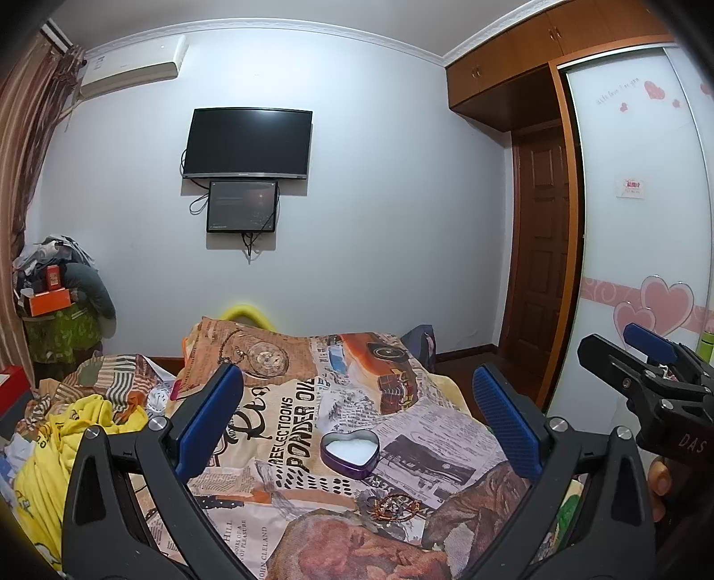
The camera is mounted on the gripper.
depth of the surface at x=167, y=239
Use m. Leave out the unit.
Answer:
1.296
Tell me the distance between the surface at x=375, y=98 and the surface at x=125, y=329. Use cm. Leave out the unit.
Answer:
225.1
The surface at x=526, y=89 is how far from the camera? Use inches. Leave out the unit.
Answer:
45.2
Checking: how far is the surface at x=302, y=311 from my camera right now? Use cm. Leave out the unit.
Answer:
165.3
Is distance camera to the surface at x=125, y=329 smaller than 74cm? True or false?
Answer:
false
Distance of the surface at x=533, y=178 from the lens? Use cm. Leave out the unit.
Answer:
177.2
